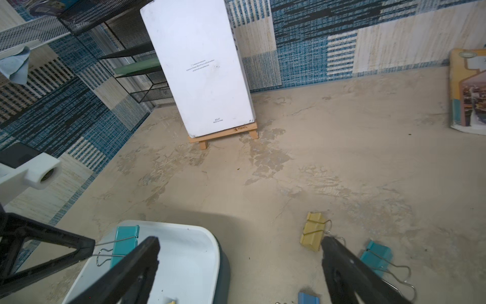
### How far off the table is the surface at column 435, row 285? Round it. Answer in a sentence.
It's 0 centimetres up.

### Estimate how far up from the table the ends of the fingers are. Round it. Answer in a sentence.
The drop is 21 centimetres.

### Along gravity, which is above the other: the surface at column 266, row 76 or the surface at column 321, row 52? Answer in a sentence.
It's the surface at column 321, row 52.

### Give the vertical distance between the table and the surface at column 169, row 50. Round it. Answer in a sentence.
Its height is 24 centimetres.

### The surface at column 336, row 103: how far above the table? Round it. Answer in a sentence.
It's 0 centimetres up.

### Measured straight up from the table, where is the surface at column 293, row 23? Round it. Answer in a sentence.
Its height is 16 centimetres.

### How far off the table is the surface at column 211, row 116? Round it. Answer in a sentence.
It's 10 centimetres up.

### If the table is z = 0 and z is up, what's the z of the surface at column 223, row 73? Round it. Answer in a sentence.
It's 17 centimetres up.

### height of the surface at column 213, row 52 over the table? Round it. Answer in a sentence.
Its height is 21 centimetres.

